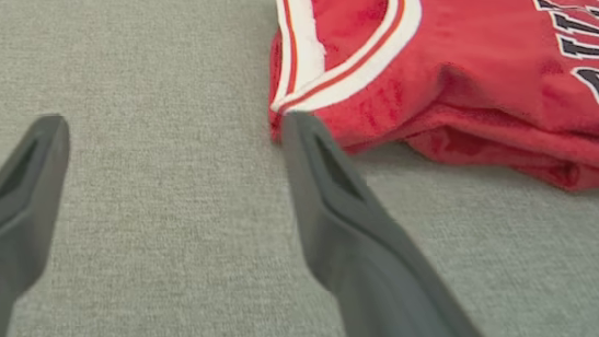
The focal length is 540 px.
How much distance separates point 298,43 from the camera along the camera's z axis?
302 mm

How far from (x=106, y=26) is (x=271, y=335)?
22.7 centimetres

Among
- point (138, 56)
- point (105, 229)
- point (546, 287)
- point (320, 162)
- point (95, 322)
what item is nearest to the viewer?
point (320, 162)

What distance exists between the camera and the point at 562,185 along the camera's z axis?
300 mm

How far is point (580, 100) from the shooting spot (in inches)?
10.98

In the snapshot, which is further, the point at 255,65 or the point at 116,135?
the point at 255,65

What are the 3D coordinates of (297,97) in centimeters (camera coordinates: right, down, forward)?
(-0.1, -3.3, 25.9)

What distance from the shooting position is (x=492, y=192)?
290mm

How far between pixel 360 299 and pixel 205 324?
14.0 cm

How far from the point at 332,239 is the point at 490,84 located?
192 millimetres

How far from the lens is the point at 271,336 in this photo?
0.698ft

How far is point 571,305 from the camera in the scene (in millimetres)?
254

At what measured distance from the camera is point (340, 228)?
8.8cm

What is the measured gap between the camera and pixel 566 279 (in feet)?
0.863

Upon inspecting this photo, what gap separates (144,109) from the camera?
0.918 feet

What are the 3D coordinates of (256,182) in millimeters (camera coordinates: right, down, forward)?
(-20, 7, 260)

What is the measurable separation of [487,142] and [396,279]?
0.224 metres

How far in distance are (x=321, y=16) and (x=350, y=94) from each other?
0.083m

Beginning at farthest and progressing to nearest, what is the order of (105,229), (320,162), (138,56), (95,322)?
1. (138,56)
2. (105,229)
3. (95,322)
4. (320,162)

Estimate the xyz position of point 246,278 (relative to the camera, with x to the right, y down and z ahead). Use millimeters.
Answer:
(-22, 43, 226)

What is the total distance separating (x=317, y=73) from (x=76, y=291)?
0.154 m

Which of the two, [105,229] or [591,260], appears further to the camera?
[591,260]
